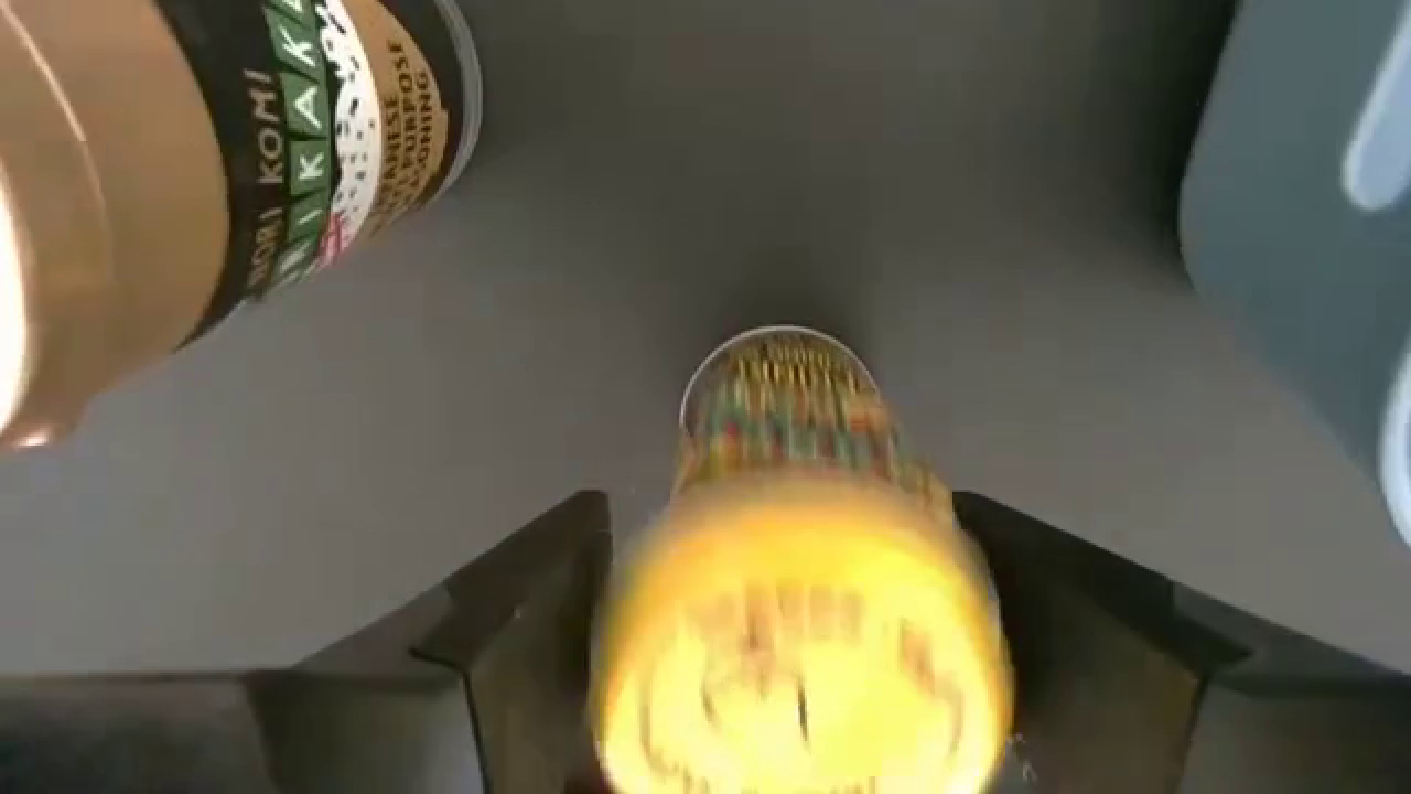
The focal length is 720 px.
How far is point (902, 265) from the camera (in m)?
0.165
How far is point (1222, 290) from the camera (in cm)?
13.8
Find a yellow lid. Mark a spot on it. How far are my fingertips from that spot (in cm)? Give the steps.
Where the fingertips would meet: at (777, 522), depth ≈ 10.9 cm
Yellow lid: at (801, 673), depth ≈ 7.2 cm
Ahead = object depth − fingertip depth = 7.2 − 10.9 = -3.7 cm
Right of the fingertips ≈ -0.1 cm
Down from the fingertips ≈ 0.9 cm
Straight-line distance = √(ahead² + right² + down²) = √((-3.7)² + (-0.1)² + 0.9²) = 3.8 cm
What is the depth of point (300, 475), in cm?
19.9
